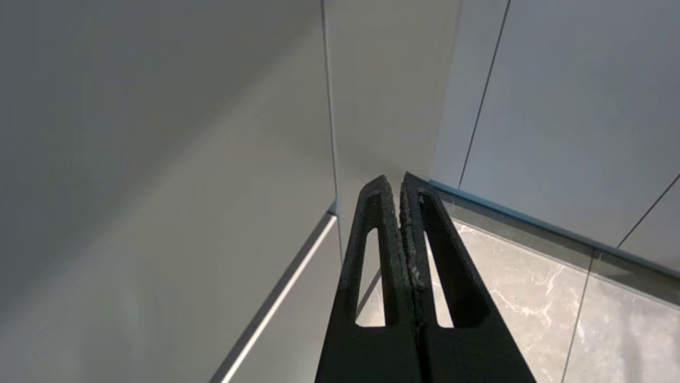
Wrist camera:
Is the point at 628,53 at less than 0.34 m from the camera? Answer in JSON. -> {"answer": false}
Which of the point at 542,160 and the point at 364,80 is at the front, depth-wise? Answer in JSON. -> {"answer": "point at 364,80"}
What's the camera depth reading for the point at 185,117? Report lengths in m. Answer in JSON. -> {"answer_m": 0.223}
